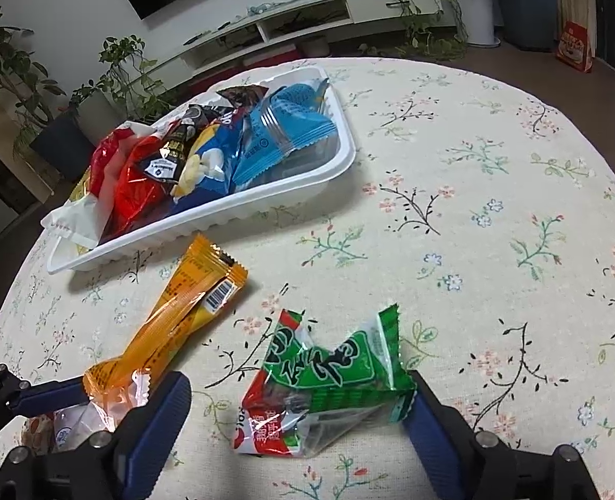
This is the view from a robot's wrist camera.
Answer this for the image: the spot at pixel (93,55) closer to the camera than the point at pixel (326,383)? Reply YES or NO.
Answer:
NO
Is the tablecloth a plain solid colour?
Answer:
No, it has a pattern of flowers and branches.
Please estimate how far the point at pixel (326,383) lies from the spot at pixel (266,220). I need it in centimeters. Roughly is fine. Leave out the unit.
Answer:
12
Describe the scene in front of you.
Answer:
I see a table covered with a cream cloth patterned with small flowers and branches, with a white plastic tray of colourful wrapped snacks on it. An orange packet and a green and red packet lie outside the tray near my gripper. Behind the table there are leafy potted plants and a low white cabinet.
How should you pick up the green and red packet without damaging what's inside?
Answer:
Close your fingers gently around its middle and lift it without squeezing hard, since the contents could get crushed.
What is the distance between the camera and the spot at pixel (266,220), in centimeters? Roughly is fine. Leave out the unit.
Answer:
20
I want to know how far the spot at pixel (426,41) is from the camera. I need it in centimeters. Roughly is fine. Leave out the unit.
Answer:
135
